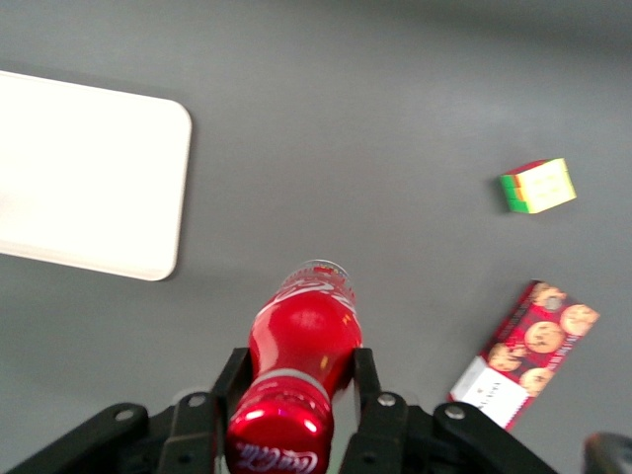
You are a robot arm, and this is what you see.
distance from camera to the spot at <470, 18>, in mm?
roughly 516 mm

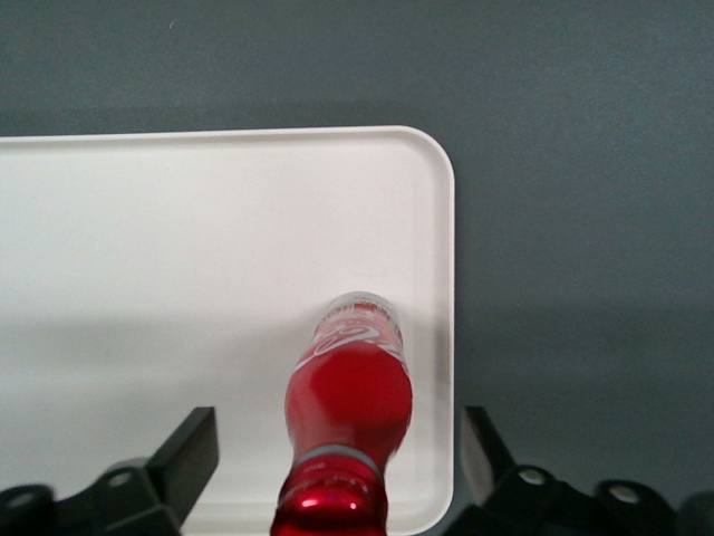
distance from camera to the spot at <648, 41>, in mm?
roughly 263 mm

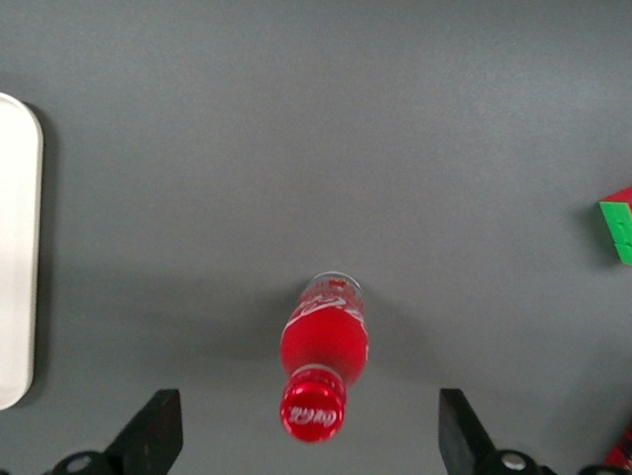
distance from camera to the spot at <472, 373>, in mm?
roughly 366 mm

